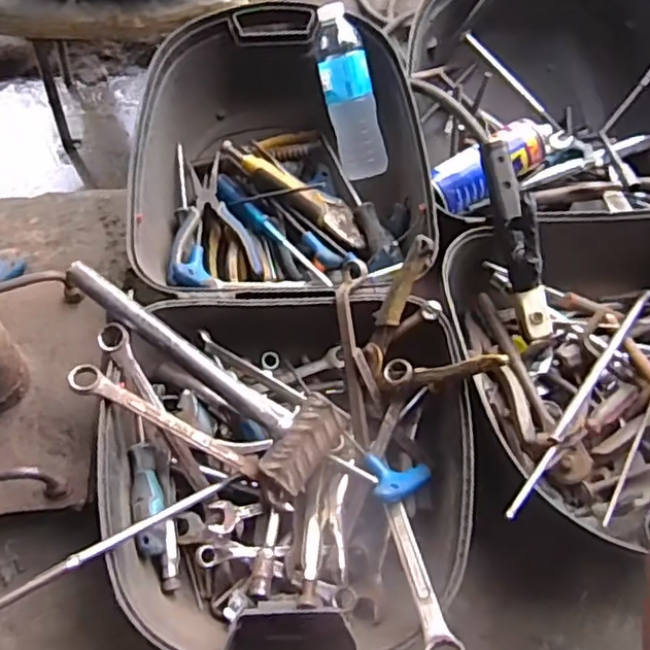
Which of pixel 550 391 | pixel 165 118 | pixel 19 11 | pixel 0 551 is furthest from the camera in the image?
pixel 19 11

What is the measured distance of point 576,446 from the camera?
2.343ft

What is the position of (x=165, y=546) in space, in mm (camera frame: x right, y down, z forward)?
(-160, 222, 640)

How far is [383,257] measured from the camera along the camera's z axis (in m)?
0.796

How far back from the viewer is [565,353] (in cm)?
78.2

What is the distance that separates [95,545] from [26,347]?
0.312 m

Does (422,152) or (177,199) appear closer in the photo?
(422,152)

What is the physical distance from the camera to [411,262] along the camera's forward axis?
2.240 ft

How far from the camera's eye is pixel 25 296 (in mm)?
813

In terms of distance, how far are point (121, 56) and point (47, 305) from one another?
2.660 ft

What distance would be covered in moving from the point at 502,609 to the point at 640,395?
0.287 metres

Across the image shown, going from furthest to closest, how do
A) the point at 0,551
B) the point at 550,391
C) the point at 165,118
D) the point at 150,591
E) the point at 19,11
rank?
the point at 19,11 > the point at 165,118 > the point at 550,391 > the point at 0,551 > the point at 150,591

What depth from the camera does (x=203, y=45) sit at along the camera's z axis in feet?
2.809

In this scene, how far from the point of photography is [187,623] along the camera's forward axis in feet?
1.999

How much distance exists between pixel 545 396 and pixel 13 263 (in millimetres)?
733

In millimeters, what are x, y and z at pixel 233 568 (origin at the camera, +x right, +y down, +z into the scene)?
(-94, 250, 656)

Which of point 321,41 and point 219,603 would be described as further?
point 321,41

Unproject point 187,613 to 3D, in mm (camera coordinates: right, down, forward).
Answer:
(-135, 284, 628)

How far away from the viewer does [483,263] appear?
0.825 metres

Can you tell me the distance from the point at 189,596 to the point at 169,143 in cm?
57.3

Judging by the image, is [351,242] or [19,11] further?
[19,11]

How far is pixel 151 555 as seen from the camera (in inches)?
25.44

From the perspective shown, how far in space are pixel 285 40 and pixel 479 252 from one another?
375 millimetres
